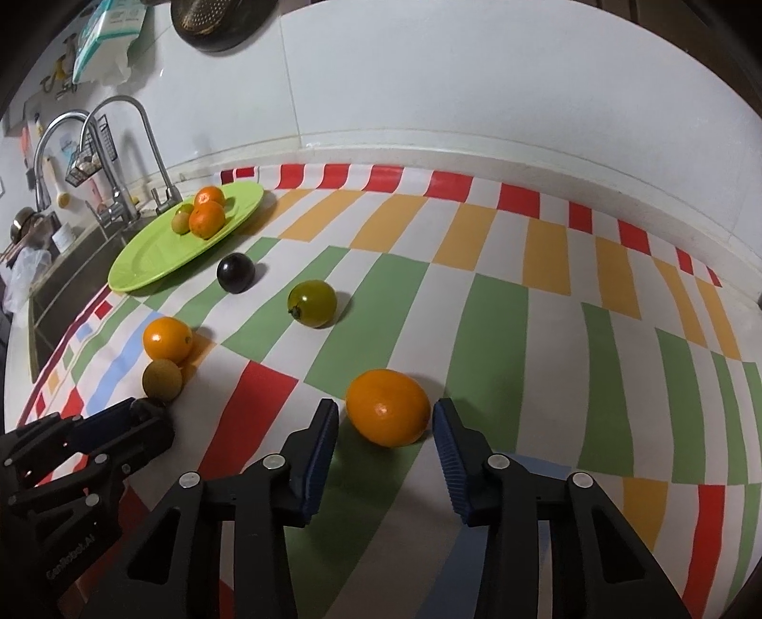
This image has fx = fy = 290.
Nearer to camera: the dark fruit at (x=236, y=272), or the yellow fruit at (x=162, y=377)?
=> The yellow fruit.
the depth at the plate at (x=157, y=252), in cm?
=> Roughly 26.3 centimetres.
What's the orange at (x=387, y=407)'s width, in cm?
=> Roughly 3.4 centimetres.
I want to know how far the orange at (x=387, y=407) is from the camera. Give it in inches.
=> Roughly 4.1 inches.
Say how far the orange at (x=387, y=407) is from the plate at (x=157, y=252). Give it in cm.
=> Roughly 33.6 centimetres.
